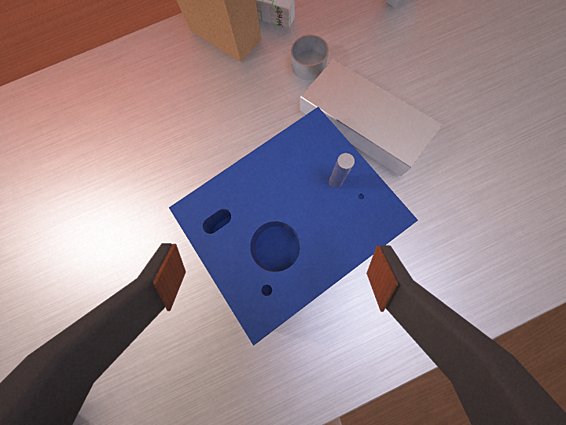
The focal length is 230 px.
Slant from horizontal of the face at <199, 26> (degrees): 90°
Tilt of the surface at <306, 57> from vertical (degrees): 90°
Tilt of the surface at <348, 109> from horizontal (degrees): 0°
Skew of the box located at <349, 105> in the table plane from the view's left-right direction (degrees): 38°
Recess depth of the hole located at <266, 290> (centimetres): 1.2 cm
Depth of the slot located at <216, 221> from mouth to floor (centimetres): 2.8 cm
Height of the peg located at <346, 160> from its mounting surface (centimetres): 4.2 cm
